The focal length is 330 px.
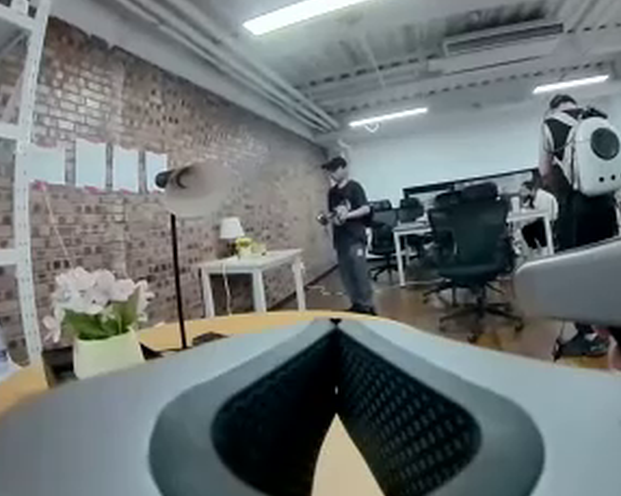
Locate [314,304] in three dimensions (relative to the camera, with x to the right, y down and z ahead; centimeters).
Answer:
(4.8, 66.2, 391.1)

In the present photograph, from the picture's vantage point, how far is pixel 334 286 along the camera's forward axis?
180.92 inches

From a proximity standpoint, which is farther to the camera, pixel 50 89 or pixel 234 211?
pixel 234 211

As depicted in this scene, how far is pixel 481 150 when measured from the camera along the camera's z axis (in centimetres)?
453.2

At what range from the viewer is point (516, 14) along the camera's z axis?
2.51 metres

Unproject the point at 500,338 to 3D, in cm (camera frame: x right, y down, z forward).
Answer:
(132.4, 70.3, 216.7)

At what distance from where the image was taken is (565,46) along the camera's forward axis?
2.92 meters

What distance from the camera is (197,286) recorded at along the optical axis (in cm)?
262.1

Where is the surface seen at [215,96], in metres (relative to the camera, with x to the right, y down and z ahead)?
(-0.950, -1.429, 2.855)

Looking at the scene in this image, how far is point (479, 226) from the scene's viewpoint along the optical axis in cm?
262.1

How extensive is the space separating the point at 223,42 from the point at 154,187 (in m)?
1.27

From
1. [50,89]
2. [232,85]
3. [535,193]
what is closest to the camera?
[50,89]

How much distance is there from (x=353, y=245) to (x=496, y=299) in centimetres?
144.6

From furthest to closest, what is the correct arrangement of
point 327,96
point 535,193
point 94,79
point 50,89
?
point 327,96
point 535,193
point 94,79
point 50,89

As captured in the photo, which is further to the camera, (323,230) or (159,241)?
(323,230)

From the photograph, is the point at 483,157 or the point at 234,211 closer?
the point at 234,211

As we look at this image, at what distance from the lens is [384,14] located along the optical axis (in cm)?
223.1

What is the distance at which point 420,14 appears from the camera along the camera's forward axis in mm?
2188

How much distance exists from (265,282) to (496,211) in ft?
8.00

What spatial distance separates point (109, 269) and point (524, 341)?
2717 millimetres

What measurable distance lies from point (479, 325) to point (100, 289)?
259.8 centimetres

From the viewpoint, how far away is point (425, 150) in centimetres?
484.7

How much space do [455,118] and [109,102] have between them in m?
4.70
